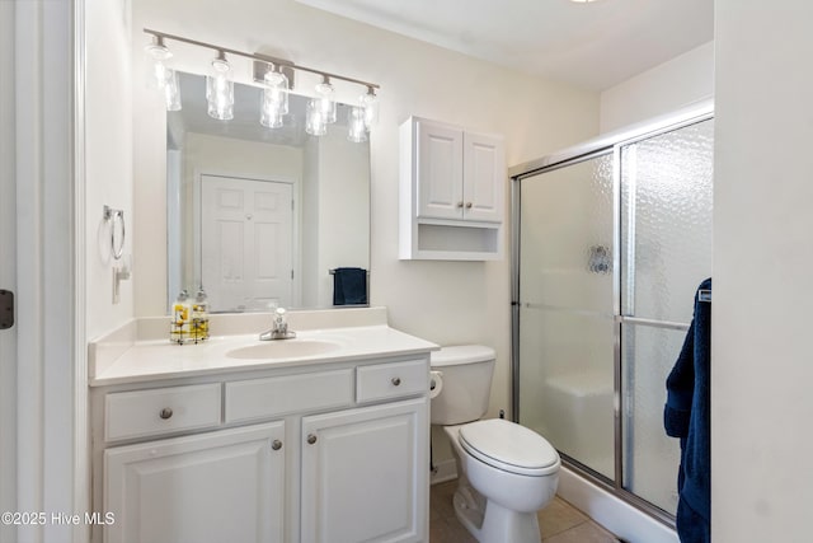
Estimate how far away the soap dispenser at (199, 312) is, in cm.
148.5
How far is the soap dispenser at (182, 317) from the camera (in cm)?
145.0
